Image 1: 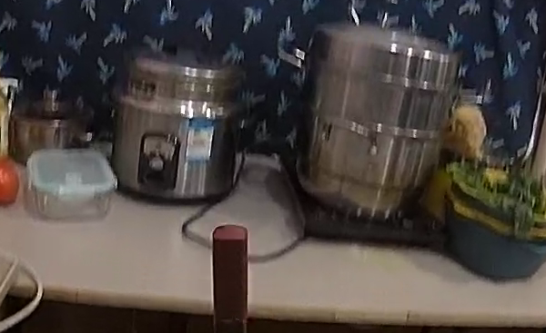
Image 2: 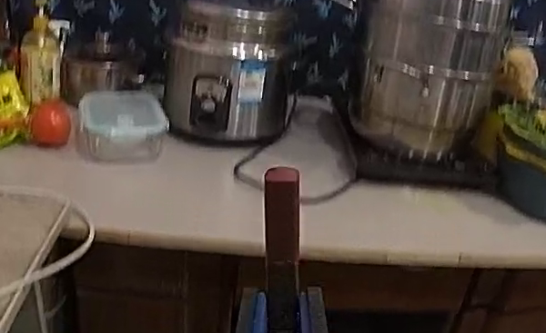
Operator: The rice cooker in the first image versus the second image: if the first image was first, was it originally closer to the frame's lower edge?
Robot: yes
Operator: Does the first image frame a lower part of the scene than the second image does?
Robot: no
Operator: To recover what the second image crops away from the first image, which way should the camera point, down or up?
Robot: up
